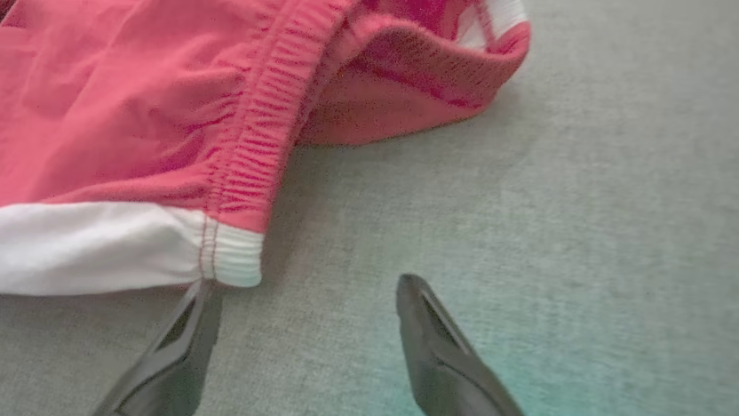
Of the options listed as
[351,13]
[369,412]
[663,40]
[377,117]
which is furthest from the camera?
[663,40]

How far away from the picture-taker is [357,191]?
162 mm

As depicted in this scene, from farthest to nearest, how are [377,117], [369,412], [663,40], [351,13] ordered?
[663,40] → [377,117] → [351,13] → [369,412]

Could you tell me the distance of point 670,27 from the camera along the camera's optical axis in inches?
9.65

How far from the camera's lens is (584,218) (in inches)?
5.93

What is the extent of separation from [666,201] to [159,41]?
0.171 meters

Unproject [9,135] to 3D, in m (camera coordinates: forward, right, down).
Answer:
(0.168, -0.152, -0.032)

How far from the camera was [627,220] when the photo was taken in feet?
0.491

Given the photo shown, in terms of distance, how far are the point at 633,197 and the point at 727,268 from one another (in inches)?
1.28

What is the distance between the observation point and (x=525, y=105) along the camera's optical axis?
19.4 cm

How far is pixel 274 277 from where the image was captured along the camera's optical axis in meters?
0.139

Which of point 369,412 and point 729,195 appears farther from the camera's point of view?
point 729,195

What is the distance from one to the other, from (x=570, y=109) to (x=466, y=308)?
0.341 feet

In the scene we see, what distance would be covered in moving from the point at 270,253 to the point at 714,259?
133 millimetres

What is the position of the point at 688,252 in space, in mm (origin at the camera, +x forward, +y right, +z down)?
(141, 93, 13)

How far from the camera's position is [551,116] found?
0.188 m

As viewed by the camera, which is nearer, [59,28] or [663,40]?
[59,28]

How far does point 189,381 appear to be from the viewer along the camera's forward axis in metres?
0.077

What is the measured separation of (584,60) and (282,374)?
194 mm

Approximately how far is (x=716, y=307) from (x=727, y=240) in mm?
26

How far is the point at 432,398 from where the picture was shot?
0.084 meters

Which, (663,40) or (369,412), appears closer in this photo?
(369,412)

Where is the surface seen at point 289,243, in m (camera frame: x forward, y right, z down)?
(0.148, -0.027, 0.012)
